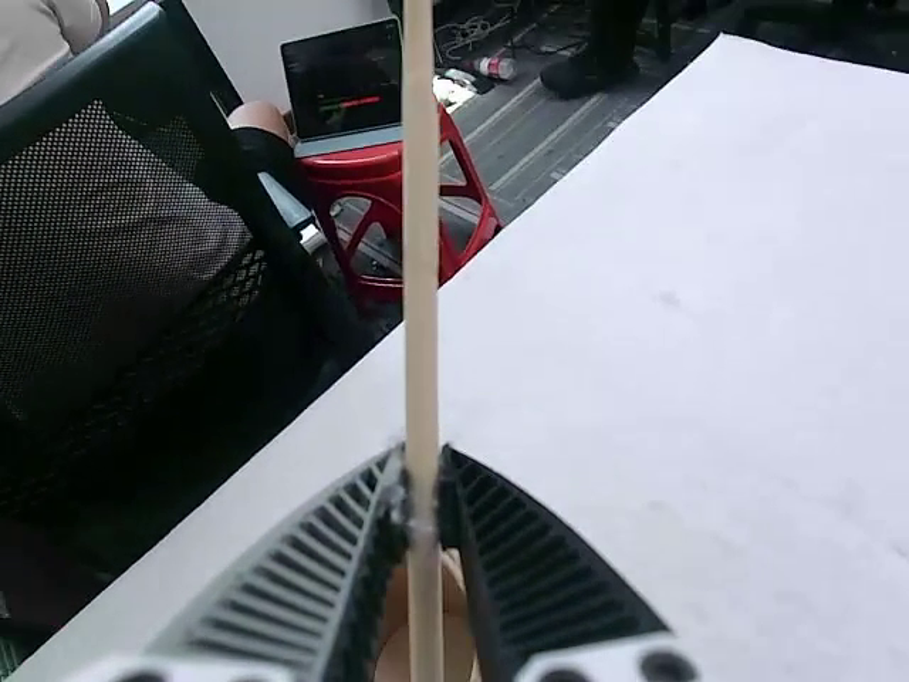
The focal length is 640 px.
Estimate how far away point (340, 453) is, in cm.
46.6
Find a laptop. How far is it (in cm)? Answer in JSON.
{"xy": [343, 78], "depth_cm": 135.5}
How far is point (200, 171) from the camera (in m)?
0.648
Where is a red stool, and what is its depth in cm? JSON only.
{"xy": [368, 166], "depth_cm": 127.6}
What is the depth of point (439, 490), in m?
0.124
